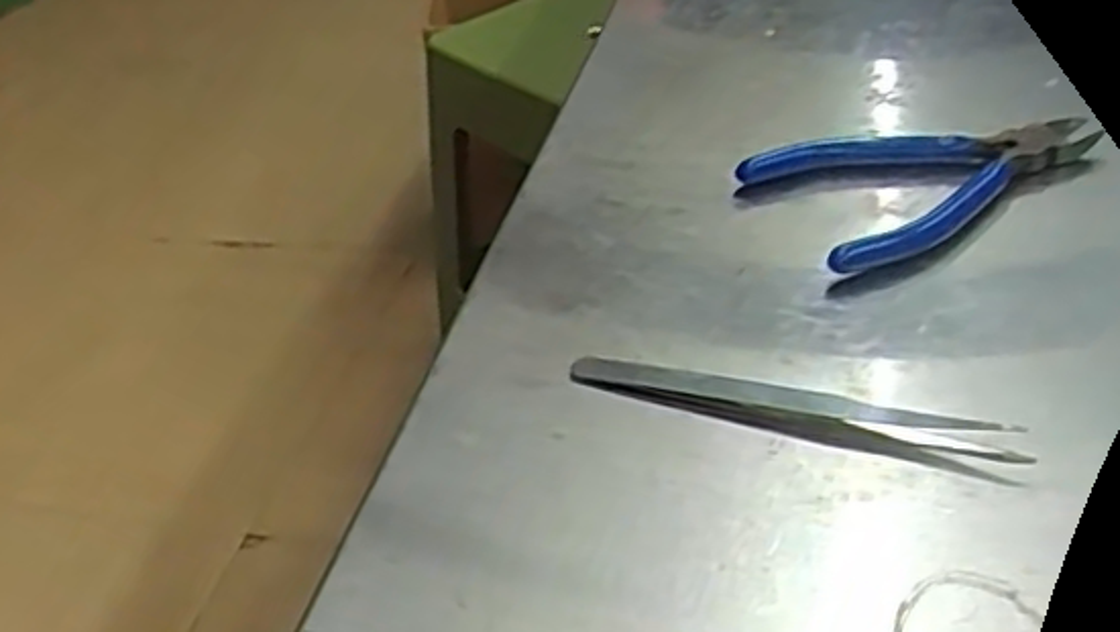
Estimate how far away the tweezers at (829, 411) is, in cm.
32.8
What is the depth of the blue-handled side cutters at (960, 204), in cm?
42.4
